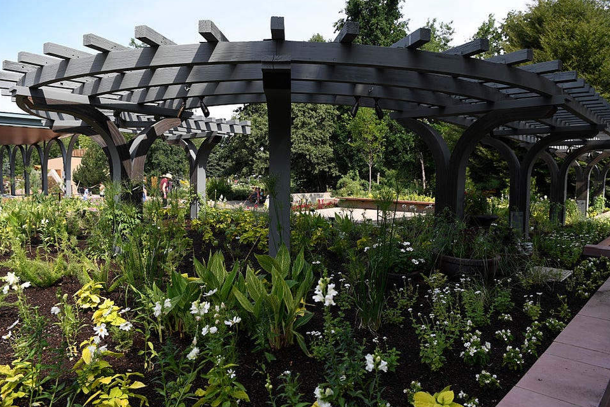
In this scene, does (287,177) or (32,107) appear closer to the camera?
(287,177)

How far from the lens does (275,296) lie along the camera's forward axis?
7.94 feet

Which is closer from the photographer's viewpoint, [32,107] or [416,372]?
[416,372]

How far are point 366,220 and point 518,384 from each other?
3.63 m

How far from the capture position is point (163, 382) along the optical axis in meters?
1.83

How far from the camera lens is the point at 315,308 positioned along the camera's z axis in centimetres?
327

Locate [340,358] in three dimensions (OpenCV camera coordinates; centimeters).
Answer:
(19, 83, 206)

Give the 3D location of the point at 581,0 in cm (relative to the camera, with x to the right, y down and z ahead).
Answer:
(1017, -748, 1421)

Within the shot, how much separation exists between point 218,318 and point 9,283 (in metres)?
1.80

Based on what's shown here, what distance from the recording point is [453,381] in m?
2.20

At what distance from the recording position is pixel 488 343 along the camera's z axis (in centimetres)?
227

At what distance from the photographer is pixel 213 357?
192 centimetres

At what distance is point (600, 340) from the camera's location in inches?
104

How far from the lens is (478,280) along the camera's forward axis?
398 centimetres

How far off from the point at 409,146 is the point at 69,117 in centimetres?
1668

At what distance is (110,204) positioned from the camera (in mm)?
4354

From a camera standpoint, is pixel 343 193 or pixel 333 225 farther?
pixel 343 193

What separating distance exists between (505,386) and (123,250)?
10.5ft

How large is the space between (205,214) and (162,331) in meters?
4.91

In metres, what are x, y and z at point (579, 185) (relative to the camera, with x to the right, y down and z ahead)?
(8.28, -0.55, 11.63)

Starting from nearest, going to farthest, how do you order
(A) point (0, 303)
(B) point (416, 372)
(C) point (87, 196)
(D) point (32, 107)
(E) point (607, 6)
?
(B) point (416, 372) → (A) point (0, 303) → (D) point (32, 107) → (C) point (87, 196) → (E) point (607, 6)

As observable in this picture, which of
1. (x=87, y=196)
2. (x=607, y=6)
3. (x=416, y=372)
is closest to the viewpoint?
(x=416, y=372)

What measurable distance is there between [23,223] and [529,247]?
7.30 m
